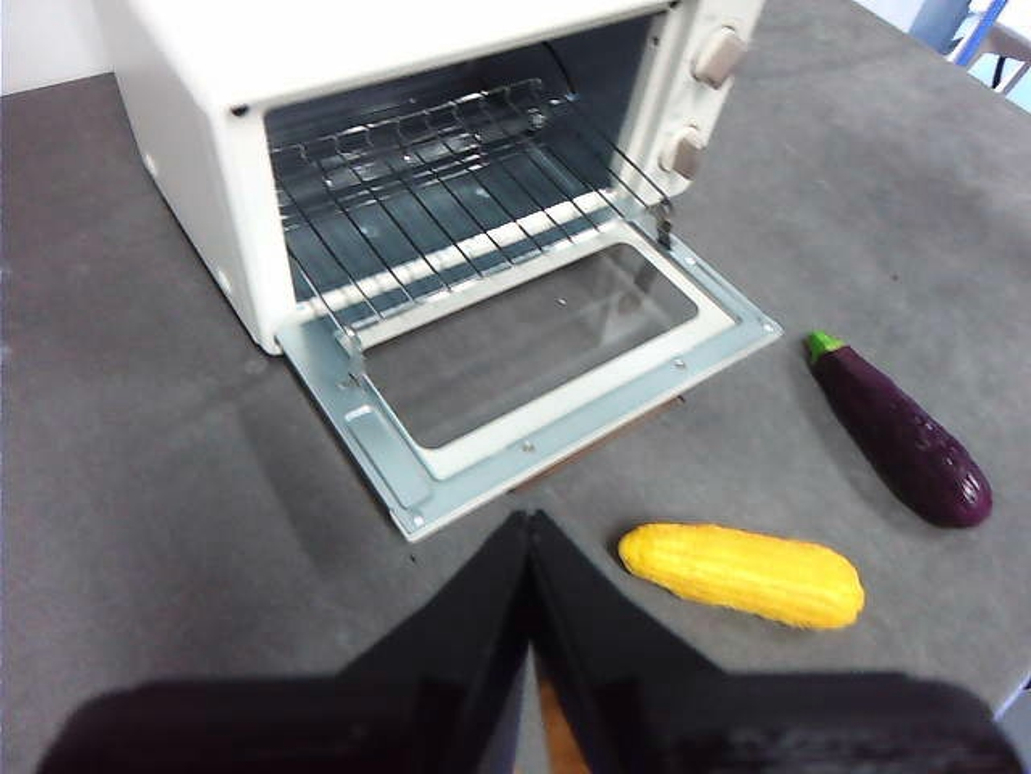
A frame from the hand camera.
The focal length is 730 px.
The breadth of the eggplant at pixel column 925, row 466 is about 4.7 centimeters.
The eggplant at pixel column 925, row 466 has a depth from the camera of 46.1 centimeters.
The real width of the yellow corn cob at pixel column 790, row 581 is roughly 4.1 centimeters.
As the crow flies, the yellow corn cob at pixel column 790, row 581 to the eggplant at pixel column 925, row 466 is 13.8 centimeters.
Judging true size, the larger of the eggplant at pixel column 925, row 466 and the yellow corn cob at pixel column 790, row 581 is the eggplant.
